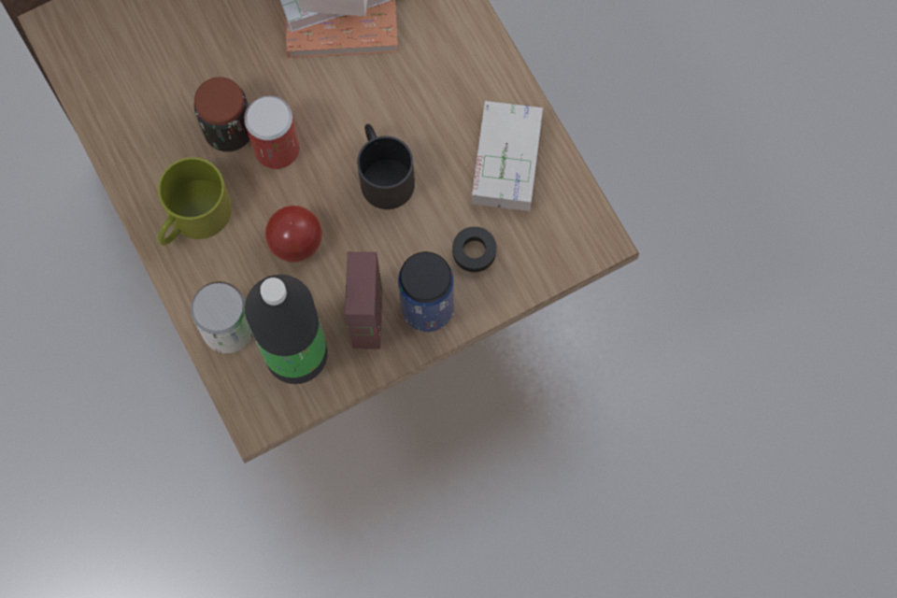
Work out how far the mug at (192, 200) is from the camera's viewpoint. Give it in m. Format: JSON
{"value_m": 2.42}

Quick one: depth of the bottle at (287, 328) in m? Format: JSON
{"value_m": 2.11}

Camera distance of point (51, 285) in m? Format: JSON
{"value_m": 3.04}

